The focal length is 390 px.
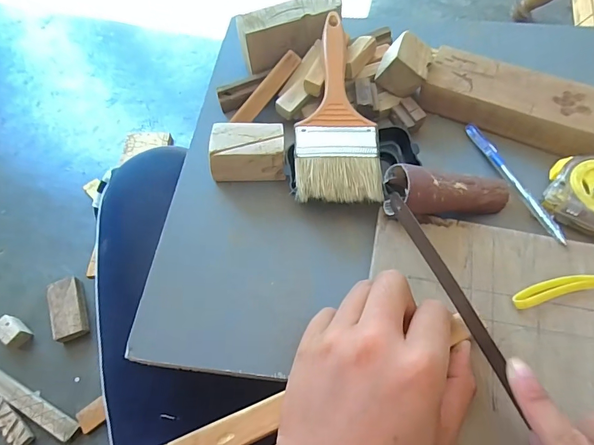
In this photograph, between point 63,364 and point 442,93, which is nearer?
point 442,93

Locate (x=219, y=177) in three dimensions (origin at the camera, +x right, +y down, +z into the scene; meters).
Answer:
(-0.069, -0.040, 0.347)

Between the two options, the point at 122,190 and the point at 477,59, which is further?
the point at 122,190

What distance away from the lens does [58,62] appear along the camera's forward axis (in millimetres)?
1198

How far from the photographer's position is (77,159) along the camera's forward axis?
101.0 centimetres

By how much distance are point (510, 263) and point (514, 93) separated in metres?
0.159

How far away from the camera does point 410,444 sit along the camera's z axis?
0.612ft

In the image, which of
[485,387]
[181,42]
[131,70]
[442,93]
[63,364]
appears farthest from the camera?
[181,42]

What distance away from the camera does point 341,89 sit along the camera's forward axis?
338 mm

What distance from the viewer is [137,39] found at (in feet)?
4.216

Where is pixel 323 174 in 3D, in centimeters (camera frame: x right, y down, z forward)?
(2.1, -3.8, 31.2)

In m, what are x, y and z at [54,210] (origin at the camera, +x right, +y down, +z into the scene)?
(-0.612, -0.032, 0.992)

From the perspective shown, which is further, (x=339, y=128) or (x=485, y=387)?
(x=339, y=128)

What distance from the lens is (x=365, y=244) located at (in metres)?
0.332

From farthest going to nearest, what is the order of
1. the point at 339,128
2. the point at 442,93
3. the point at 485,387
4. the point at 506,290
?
the point at 442,93 > the point at 339,128 > the point at 506,290 > the point at 485,387

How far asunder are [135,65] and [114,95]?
137mm

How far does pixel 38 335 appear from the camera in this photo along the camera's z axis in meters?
0.800

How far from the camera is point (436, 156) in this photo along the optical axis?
1.210 ft

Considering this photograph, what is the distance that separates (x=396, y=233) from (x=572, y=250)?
0.128m

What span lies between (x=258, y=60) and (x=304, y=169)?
0.139 meters

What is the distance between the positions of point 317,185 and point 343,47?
0.450 feet

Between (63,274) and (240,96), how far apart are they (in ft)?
2.229

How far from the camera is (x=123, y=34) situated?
1.285m
